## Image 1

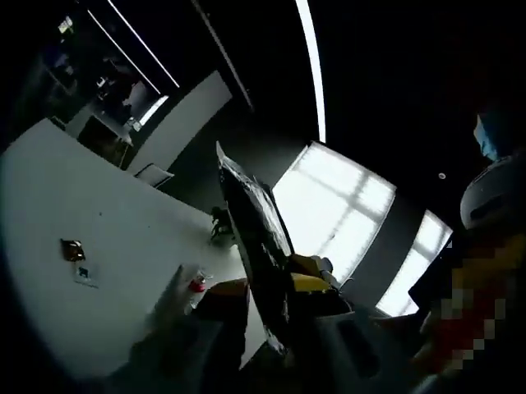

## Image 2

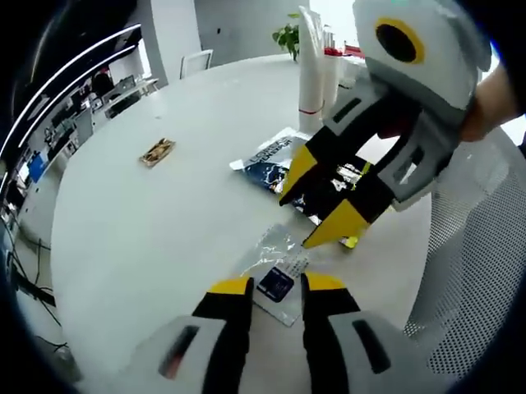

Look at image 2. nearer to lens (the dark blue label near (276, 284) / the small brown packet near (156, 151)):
the dark blue label
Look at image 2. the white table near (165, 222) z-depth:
0.16 m
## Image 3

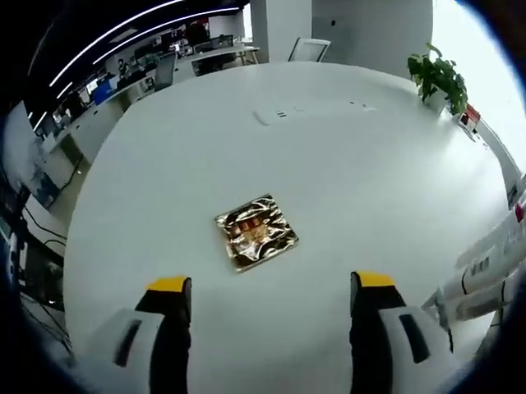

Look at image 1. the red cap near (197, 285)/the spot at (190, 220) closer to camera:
the red cap near (197, 285)
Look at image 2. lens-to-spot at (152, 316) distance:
0.10 m
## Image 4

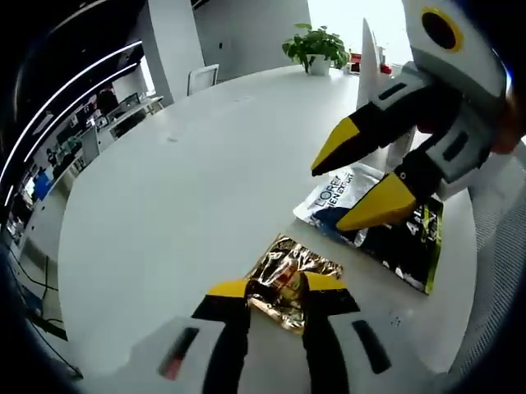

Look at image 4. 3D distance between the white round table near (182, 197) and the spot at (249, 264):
0.13 m
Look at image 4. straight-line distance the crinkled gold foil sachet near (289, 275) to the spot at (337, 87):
0.65 m
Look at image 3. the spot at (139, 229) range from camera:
0.17 m
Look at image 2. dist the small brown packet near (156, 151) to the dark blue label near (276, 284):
0.28 m
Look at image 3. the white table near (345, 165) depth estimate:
0.21 m
